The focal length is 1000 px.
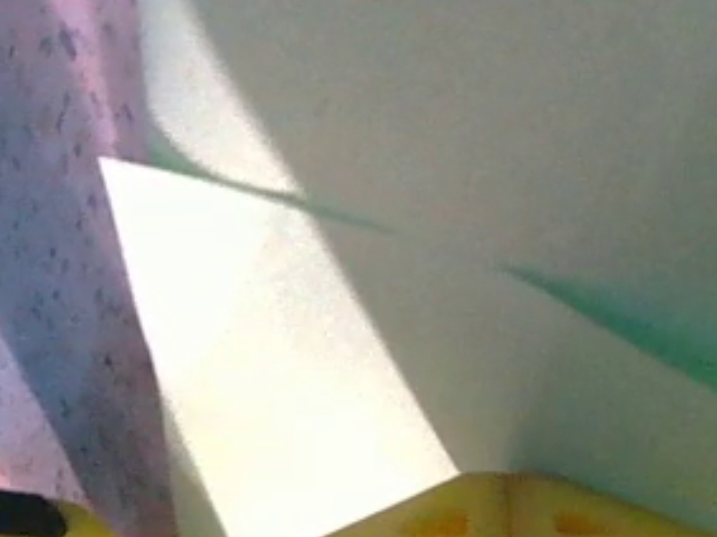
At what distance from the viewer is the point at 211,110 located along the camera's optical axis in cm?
11.4

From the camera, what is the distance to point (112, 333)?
14.7 cm

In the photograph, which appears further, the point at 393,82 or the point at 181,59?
the point at 181,59

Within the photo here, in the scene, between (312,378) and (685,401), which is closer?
(685,401)

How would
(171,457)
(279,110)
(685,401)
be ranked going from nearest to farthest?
(685,401), (279,110), (171,457)

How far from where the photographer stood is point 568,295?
8.3 cm

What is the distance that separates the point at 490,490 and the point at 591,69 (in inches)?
1.45

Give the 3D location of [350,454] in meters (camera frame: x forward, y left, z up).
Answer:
(0.112, 0.000, -0.020)

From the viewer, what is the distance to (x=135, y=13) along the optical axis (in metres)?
0.120

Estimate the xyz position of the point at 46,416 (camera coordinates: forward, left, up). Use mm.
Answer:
(171, 49, -23)

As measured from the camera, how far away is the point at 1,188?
6.27 inches

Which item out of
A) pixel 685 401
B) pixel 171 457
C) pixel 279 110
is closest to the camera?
pixel 685 401

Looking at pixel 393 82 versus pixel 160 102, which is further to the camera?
pixel 160 102

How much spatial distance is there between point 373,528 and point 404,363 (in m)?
0.022

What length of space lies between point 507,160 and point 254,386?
0.051 m

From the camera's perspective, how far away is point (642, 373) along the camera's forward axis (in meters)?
0.080

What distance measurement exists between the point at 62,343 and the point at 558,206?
0.326ft

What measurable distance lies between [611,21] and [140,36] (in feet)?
0.216

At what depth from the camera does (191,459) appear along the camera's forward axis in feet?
0.458

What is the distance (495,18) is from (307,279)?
39mm

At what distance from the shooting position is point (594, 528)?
0.080 m

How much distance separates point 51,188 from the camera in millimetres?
147

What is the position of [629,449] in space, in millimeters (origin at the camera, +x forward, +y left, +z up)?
(83, -23, -15)
